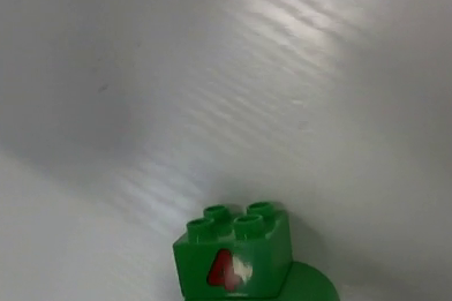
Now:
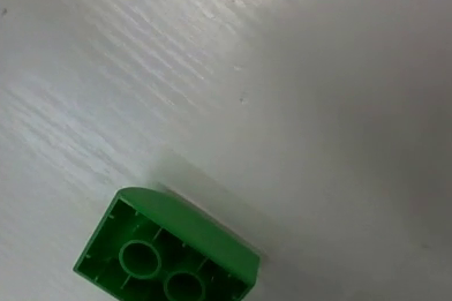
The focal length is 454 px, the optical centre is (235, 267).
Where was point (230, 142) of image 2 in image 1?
[296, 167]
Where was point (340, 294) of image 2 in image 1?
[419, 298]
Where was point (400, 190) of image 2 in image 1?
out of view
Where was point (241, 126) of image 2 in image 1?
[305, 151]
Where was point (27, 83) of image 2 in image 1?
[124, 142]
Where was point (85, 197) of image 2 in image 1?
[177, 231]
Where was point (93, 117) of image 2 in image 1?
[179, 162]
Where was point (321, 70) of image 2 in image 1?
[371, 91]
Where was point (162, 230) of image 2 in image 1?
moved
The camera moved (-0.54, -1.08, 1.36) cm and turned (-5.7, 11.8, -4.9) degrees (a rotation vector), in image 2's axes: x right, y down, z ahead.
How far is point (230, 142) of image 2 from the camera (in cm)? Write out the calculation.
Match in image 1: (296, 167)
Lens distortion: small
Corrected for the turn = (296, 167) rotated by (5.7, -11.8, 4.9) degrees = (213, 121)
Parallax in y = 121 − 142 = -21 px
Pixels from centre = 121 − 267 = -146 px
Depth = (focal length × move down − pixels from centre × move ahead) ÷ parallax = (454 × (-1.08) − (-146) × 1.36) ÷ (-21) = (-490.32 − (-198.56)) ÷ (-21) = -291.76 ÷ (-21) = 13.9 cm
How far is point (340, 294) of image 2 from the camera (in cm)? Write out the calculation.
Match in image 1: (419, 298)
Lens distortion: small
Corrected for the turn = (419, 298) rotated by (5.7, -11.8, 4.9) degrees = (316, 263)
Parallax in y = 263 − 294 = -31 px
Pixels from centre = 263 − 267 = -4 px
Depth = (focal length × move down − pixels from centre × move ahead) ÷ parallax = (454 × (-1.08) − (-4) × 1.36) ÷ (-31) = (-490.32 − (-5.44)) ÷ (-31) = -484.88 ÷ (-31) = 15.6 cm
